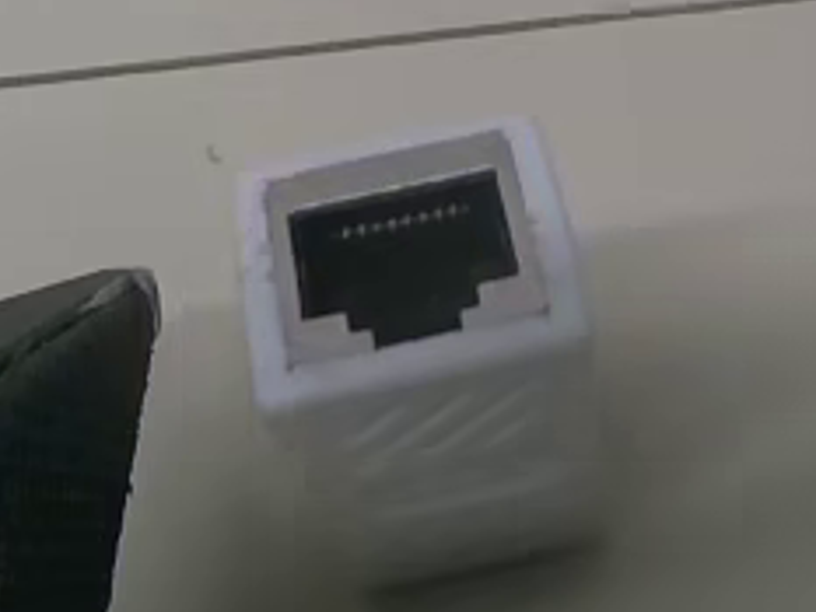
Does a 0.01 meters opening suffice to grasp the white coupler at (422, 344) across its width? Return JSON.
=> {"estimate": false}
